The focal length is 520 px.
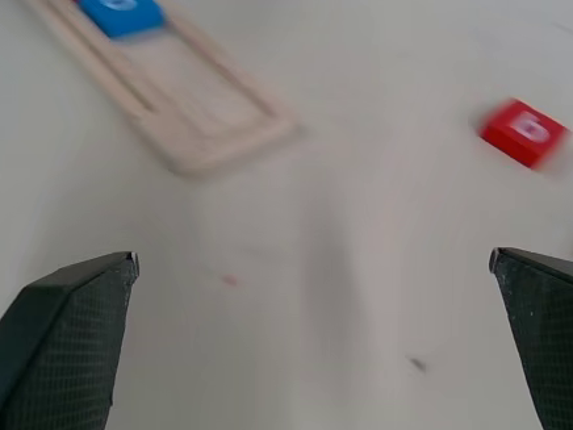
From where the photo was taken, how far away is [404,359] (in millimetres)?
164

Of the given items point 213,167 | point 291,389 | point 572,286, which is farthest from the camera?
point 213,167

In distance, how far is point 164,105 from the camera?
0.766ft

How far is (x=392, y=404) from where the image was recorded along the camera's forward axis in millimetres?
154

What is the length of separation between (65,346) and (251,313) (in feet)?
0.34

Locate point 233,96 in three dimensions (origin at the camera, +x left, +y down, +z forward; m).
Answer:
(0.025, -0.055, 0.244)

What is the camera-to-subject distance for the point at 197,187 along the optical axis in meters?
0.20

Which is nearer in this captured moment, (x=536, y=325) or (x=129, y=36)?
(x=536, y=325)

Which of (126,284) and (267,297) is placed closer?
(126,284)

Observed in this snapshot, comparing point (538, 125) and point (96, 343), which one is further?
point (538, 125)

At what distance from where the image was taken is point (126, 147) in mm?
215

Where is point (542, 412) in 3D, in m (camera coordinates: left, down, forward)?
(-0.042, 0.033, 0.084)

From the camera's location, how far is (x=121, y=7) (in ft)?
0.88

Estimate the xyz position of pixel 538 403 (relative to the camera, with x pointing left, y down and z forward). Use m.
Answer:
(-0.042, 0.032, 0.085)

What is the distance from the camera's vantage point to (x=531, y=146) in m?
0.23

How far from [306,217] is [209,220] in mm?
37

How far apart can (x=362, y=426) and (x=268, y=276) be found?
59mm

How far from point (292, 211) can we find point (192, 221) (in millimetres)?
38

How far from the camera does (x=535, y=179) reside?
231 mm

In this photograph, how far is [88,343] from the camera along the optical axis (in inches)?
3.05

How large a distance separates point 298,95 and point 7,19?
0.16 m

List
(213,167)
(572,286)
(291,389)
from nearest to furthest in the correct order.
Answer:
(572,286), (291,389), (213,167)
